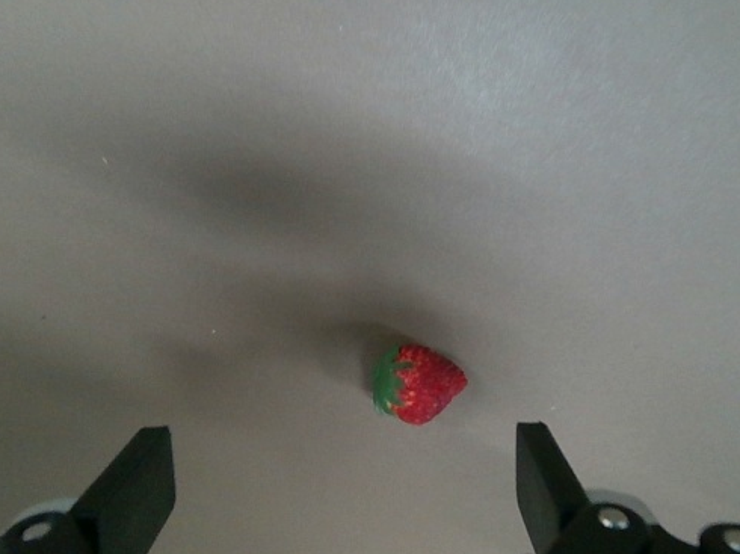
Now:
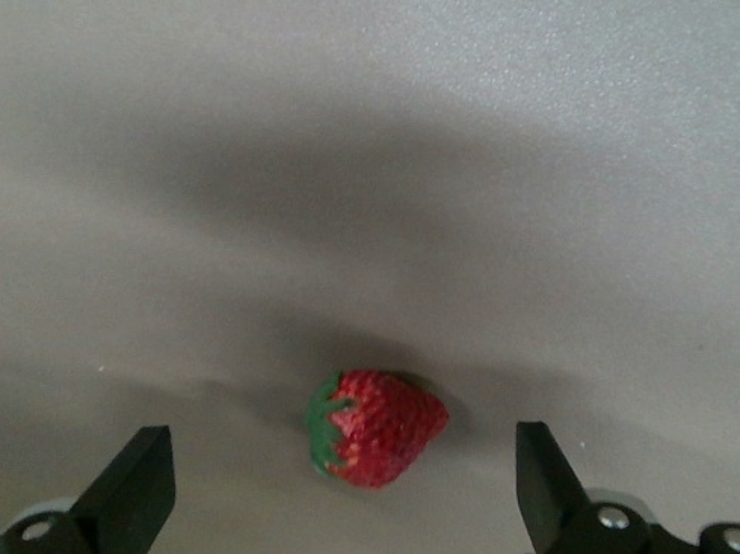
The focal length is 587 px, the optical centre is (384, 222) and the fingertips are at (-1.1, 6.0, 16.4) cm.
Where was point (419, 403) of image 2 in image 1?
[451, 369]
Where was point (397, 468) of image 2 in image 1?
[436, 411]
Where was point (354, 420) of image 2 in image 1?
[412, 376]
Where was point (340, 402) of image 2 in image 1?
[402, 363]
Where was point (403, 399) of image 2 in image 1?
[442, 365]
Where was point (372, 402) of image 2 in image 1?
[424, 365]
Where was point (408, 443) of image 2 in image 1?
[445, 394]
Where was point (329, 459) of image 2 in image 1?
[392, 401]
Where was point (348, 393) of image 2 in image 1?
[406, 358]
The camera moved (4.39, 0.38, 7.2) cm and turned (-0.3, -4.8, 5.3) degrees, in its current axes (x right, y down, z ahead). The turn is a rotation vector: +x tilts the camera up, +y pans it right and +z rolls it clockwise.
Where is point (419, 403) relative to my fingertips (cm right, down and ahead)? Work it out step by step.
Same point in image 1: (451, 369)
Lens distortion: small
Without the rotation = (451, 369) rotated by (0.3, 4.8, -5.3) degrees = (515, 359)
Parallax in x = 515 - 419 = 96 px
Pixels from centre = 515 - 384 = 131 px
Depth = (focal length × move right - pixels from centre × move ahead) / parallax = (587 × 4.39 - 131 × 7.2) / 96 = (2576.93 - 943.2) / 96 = 1633.73 / 96 = 17.0 cm
Right of the camera = (x - centre x) × depth / focal length = (419 - 384) × 17.0 / 587 = 1.0 cm
Down from the camera = (y - centre y) × depth / focal length = (403 - 222) × 17.0 / 587 = 5.2 cm
Offset = (right, down, depth) - fingertips = (1.0, 5.2, 17.0) - (-1.1, 6.0, 16.4) = (2.1, -0.8, 0.6) cm
If I closed now, would that point be between the fingertips? maybe
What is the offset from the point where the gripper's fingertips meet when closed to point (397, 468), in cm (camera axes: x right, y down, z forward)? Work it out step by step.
Same point in image 1: (436, 411)
Lens distortion: small
Without the rotation = (436, 411) rotated by (0.3, 4.8, -5.3) degrees = (503, 402)
Parallax in x = 503 - 397 = 106 px
Pixels from centre = 503 - 384 = 119 px
Depth = (focal length × move right - pixels from centre × move ahead) / parallax = (587 × 4.39 - 119 × 7.2) / 106 = (2576.93 - 856.8) / 106 = 1720.13 / 106 = 16.2 cm
Right of the camera = (x - centre x) × depth / focal length = (397 - 384) × 16.2 / 587 = 0.4 cm
Down from the camera = (y - centre y) × depth / focal length = (468 - 222) × 16.2 / 587 = 6.8 cm
Offset = (right, down, depth) - fingertips = (0.4, 6.8, 16.2) - (-1.1, 6.0, 16.4) = (1.5, 0.8, -0.2) cm
If I closed now, would that point be between the fingertips? yes
